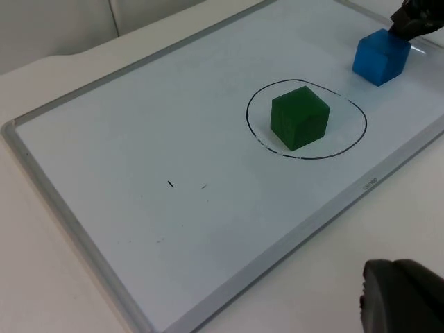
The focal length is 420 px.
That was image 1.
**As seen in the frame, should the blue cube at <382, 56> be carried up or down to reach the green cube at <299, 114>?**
down

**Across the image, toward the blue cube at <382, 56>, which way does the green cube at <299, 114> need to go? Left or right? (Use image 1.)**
right

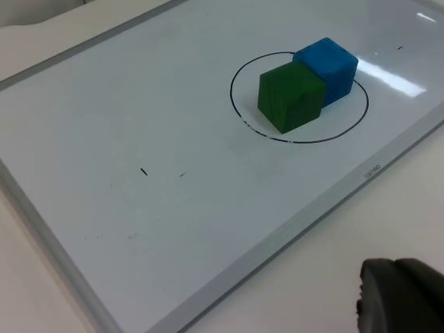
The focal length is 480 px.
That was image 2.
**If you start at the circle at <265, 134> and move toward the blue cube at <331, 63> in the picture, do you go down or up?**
up

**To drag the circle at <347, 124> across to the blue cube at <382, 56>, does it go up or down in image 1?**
up

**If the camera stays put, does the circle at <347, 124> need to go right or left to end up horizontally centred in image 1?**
left

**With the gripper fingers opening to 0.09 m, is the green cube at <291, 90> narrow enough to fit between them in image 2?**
yes

